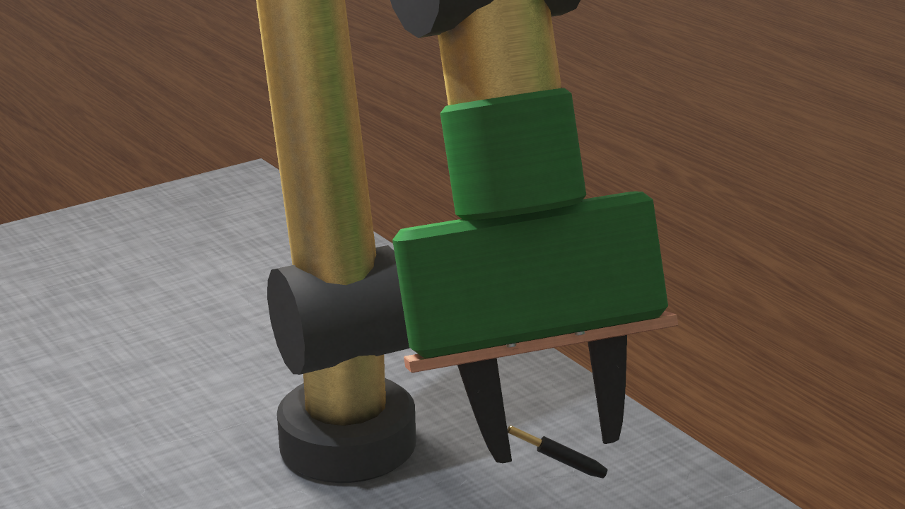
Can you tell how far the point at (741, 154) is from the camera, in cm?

approx. 338 cm

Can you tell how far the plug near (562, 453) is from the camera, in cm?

approx. 78 cm

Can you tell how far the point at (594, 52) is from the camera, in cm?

approx. 400 cm

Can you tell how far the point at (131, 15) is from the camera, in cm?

approx. 434 cm

